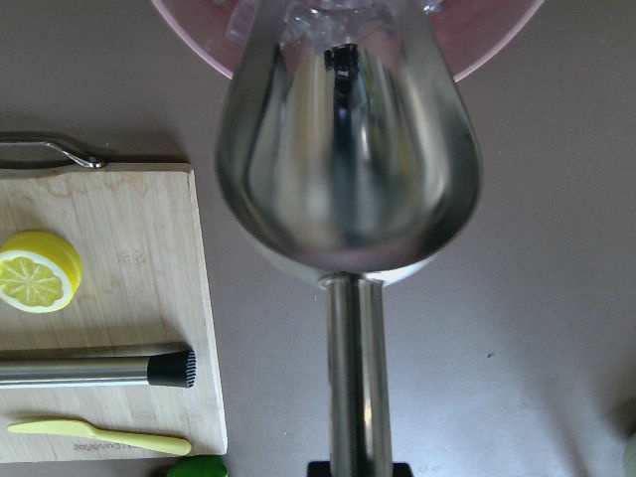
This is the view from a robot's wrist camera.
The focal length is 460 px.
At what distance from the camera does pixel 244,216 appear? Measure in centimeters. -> Around 11.9 cm
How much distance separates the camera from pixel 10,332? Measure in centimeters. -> Around 38.7 cm
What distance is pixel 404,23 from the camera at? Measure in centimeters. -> Around 12.3 cm
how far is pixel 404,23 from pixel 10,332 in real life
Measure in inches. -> Around 16.2 in
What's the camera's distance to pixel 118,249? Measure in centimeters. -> Around 35.3 cm
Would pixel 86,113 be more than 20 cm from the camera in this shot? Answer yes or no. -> Yes
